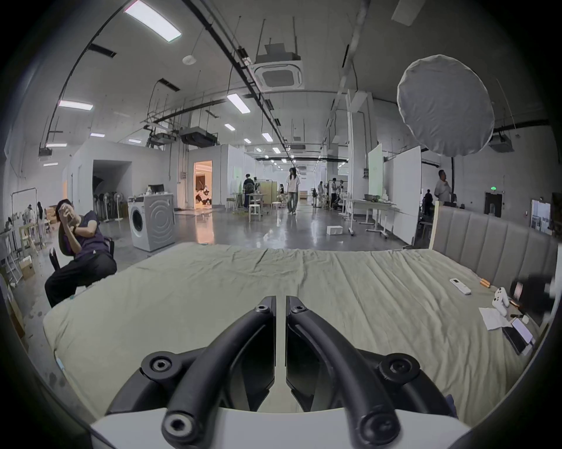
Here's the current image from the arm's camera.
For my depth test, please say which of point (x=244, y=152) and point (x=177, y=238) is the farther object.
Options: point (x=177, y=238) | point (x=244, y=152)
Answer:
point (x=244, y=152)
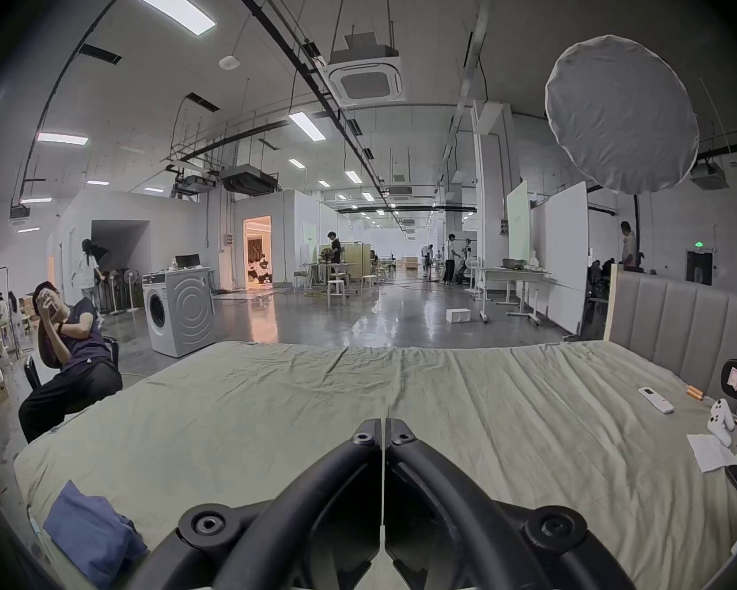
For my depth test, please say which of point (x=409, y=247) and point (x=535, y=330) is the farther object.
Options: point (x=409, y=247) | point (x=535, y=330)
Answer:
point (x=409, y=247)
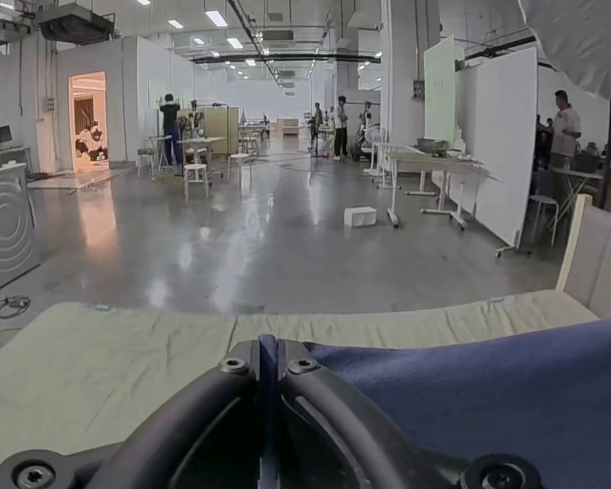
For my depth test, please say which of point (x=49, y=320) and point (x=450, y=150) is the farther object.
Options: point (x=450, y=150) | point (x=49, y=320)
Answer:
point (x=450, y=150)
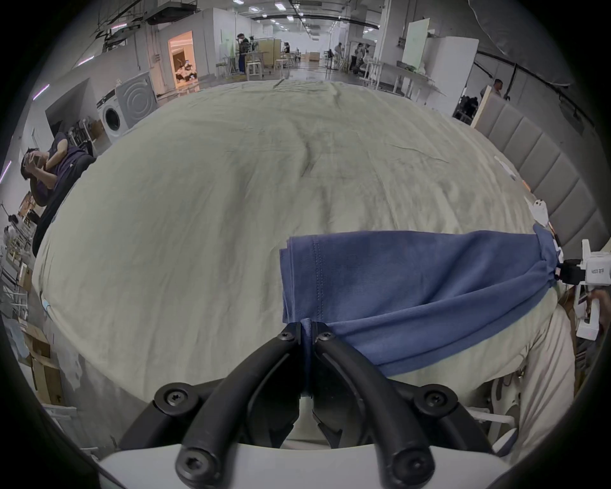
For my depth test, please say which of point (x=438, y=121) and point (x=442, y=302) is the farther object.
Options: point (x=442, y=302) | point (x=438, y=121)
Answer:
point (x=438, y=121)
